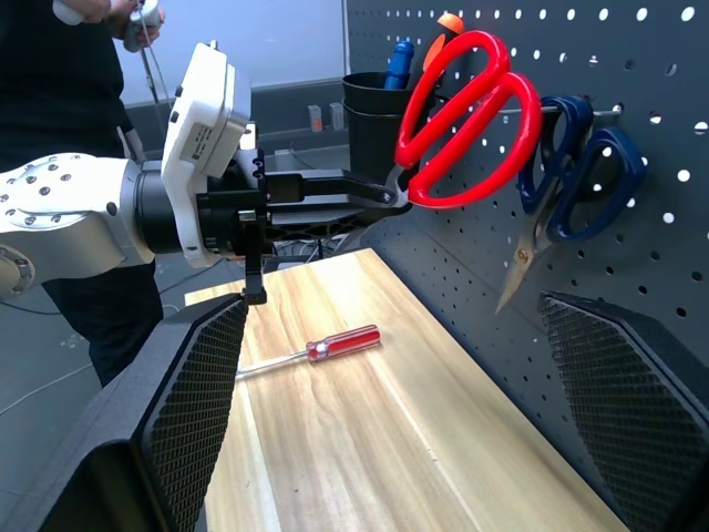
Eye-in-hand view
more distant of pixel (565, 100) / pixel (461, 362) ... pixel (461, 362)
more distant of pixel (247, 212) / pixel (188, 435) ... pixel (247, 212)
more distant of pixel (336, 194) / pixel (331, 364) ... pixel (331, 364)
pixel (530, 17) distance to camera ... 27.2 cm
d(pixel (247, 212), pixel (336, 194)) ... 5.2 cm
